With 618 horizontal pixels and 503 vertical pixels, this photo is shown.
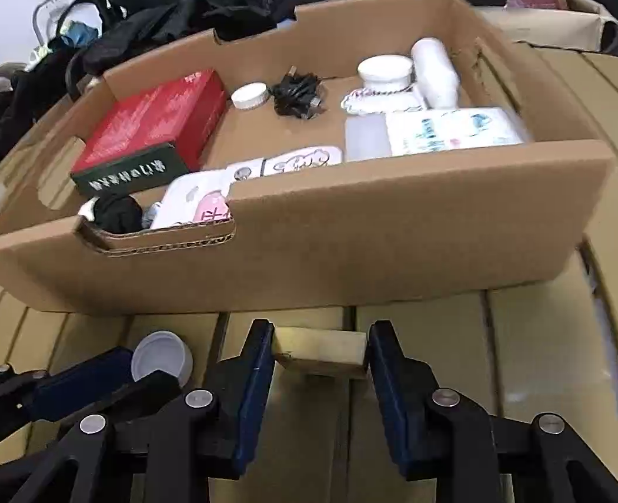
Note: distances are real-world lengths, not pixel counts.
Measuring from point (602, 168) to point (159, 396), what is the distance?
170 millimetres

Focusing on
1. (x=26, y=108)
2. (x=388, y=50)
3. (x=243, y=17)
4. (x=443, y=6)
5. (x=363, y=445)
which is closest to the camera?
(x=363, y=445)

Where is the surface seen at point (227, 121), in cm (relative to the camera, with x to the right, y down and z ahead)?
(-6.3, -9.8, 26.0)

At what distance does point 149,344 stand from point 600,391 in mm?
187

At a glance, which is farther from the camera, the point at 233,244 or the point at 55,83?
the point at 55,83

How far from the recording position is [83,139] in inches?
9.83

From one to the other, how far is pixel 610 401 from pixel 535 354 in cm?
4.0

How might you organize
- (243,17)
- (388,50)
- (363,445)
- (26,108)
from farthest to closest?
(26,108), (243,17), (388,50), (363,445)

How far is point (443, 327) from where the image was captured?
13.6 cm

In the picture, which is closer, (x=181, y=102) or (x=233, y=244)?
(x=233, y=244)

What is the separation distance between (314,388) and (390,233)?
69mm

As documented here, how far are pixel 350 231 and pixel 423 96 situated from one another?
157 millimetres

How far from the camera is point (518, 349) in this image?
0.121 m

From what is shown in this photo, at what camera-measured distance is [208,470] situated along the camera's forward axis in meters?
0.067

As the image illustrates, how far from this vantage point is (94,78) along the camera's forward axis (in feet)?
1.456

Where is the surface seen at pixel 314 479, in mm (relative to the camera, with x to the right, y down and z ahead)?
(1, 83, 114)

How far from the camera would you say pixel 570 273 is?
132mm

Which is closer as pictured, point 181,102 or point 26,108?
point 181,102

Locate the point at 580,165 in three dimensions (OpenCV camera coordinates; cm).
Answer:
(7.8, -2.4, 8.0)

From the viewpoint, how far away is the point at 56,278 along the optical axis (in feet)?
0.501

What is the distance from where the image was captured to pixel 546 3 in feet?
1.056

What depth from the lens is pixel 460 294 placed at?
143 millimetres

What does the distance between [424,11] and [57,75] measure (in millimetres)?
636
